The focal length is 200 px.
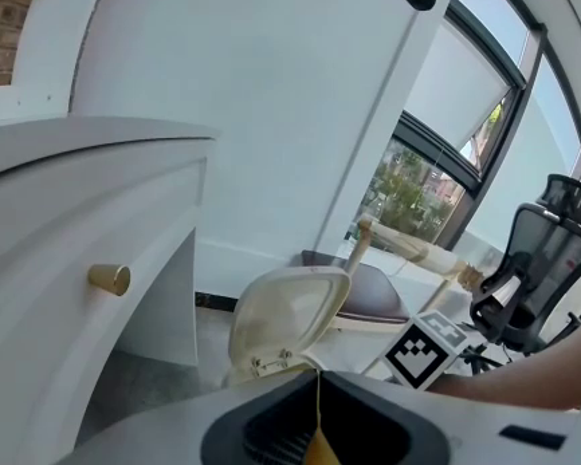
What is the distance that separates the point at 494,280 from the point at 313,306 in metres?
1.20

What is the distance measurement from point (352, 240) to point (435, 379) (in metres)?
0.84

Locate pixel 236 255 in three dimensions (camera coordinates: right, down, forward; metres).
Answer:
(-0.217, 0.088, 0.808)

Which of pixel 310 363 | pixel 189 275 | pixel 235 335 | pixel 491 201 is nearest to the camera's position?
pixel 235 335

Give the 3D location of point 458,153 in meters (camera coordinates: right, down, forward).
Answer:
(0.937, -0.504, 0.936)

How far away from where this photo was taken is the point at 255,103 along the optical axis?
0.62 metres

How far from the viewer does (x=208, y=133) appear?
0.972 ft

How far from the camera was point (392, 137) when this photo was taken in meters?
0.96

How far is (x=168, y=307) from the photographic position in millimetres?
481

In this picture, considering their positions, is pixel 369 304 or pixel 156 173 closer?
pixel 156 173

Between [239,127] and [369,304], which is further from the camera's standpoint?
[239,127]

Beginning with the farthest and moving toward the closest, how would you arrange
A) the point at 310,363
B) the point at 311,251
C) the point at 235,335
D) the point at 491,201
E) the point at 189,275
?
1. the point at 491,201
2. the point at 311,251
3. the point at 189,275
4. the point at 310,363
5. the point at 235,335

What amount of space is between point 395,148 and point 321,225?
670mm

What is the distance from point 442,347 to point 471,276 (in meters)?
1.54

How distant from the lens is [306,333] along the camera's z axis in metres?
0.36

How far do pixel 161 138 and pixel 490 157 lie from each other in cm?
164.6

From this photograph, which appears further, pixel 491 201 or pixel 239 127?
pixel 491 201

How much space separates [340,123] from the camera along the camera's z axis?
656 mm

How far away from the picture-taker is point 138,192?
158mm

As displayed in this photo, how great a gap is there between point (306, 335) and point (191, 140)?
37.7 cm

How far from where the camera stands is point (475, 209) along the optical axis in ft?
3.53

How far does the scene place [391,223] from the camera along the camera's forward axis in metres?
1.22

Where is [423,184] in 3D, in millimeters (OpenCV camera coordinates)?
(806, -329, 1110)
